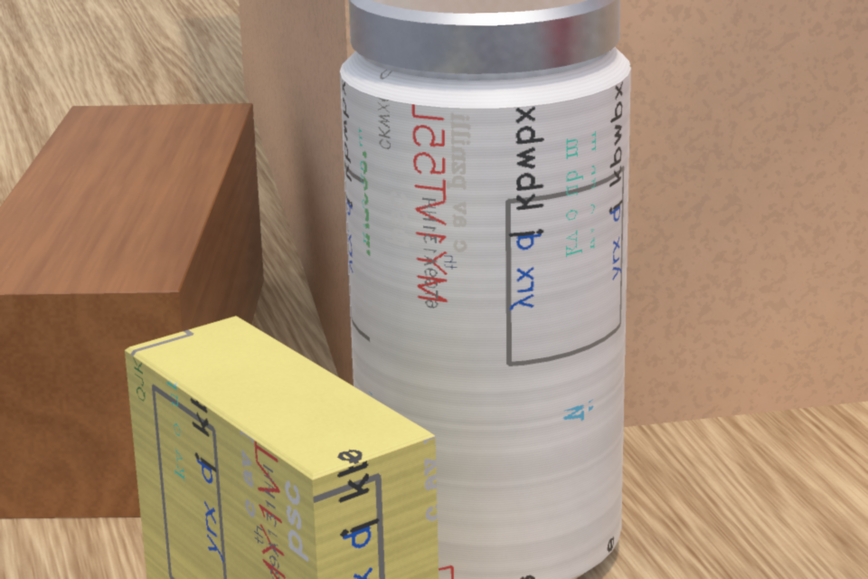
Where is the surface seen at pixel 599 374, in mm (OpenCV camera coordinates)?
(40, 20, 431)

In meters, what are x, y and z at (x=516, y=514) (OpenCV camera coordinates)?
(0.020, 0.054, 0.432)

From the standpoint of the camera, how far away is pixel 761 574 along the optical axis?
17.98 inches

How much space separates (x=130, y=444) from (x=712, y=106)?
18.7cm

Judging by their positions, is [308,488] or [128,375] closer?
[308,488]

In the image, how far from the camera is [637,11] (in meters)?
0.487

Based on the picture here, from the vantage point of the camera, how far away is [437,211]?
40.4 cm

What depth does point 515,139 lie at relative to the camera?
0.396 m

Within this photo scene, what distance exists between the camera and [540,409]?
423mm

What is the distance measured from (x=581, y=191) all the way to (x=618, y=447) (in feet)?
0.251

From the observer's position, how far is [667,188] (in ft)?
1.667

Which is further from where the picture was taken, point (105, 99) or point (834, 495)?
point (105, 99)

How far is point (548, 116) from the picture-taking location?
39.6 cm

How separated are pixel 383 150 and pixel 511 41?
40mm

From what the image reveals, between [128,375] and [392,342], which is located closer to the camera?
[128,375]

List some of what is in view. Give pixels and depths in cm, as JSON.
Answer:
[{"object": "block", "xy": [111, 281], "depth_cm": 47.1}]

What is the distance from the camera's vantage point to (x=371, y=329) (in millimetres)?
429

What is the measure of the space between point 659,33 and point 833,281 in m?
0.097
